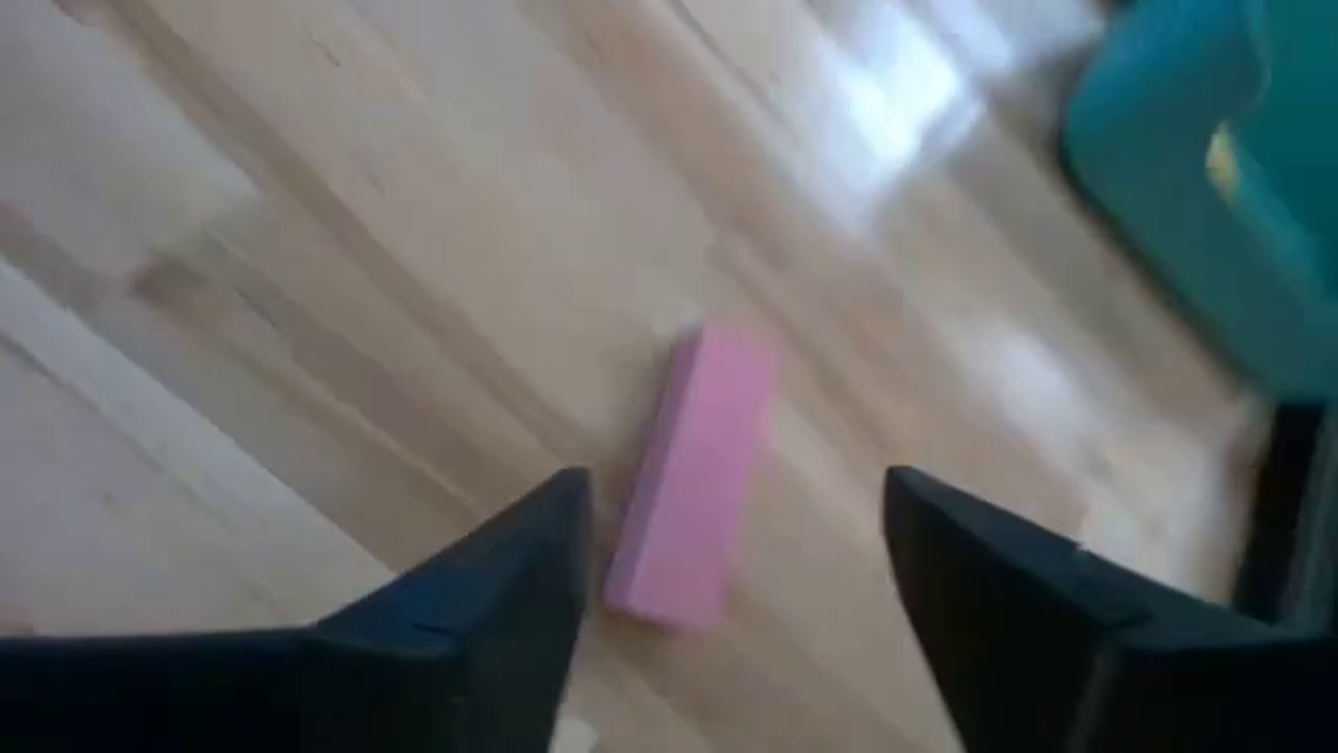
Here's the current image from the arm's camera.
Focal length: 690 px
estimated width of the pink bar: 28 mm
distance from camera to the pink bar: 167 mm
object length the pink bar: 80 mm
